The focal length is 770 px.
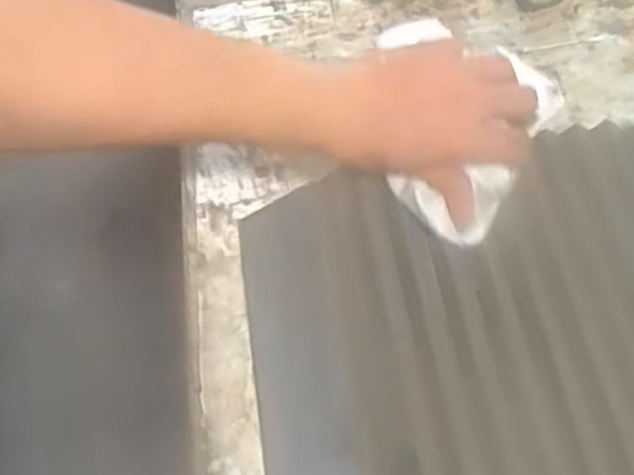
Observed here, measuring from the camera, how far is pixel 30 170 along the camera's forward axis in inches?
68.53

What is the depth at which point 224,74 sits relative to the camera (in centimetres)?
36.6

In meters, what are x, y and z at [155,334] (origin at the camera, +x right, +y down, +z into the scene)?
(-0.332, 0.199, 1.694)

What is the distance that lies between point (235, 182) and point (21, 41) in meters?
0.235

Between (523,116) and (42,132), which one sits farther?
(523,116)

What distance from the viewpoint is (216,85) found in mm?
365

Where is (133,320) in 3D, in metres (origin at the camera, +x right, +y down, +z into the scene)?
(-0.380, 0.170, 1.704)

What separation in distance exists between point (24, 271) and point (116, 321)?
0.229 m

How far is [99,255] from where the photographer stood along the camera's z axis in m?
1.719

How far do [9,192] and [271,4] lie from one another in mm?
1285

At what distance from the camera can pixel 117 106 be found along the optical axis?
0.349 metres

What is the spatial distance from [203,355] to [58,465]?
1.312 m

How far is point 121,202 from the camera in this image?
1712 mm

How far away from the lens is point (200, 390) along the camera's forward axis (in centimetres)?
47.7

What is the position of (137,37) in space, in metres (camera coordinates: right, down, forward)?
(-0.080, -0.091, 0.352)

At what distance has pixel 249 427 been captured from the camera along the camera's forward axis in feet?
1.520

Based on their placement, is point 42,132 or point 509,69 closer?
point 42,132

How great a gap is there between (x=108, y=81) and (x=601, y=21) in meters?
0.429

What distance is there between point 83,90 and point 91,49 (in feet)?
0.060

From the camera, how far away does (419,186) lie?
457 millimetres
